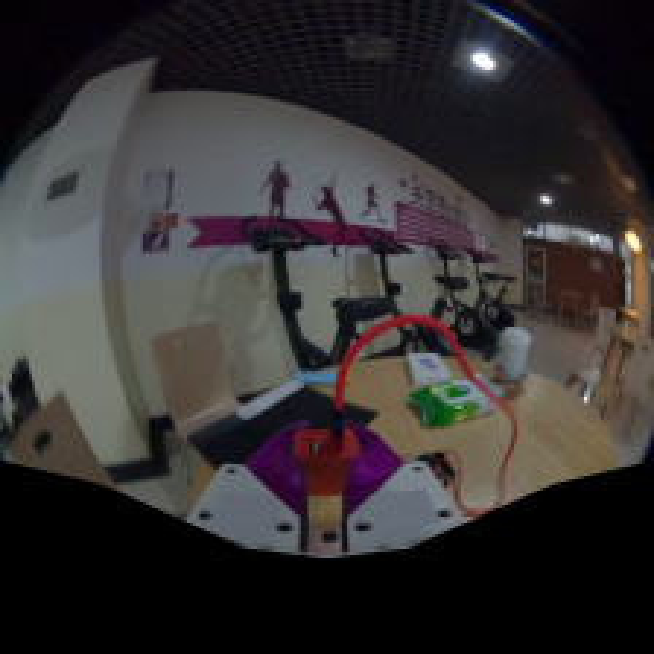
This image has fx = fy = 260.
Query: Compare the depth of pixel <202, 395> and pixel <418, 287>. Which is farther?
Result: pixel <418, 287>
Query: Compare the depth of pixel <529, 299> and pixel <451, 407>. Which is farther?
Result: pixel <529, 299>
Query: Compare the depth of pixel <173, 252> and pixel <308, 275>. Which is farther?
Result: pixel <308, 275>
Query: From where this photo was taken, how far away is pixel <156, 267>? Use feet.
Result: 4.5 feet
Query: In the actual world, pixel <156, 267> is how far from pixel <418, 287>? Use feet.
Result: 9.5 feet
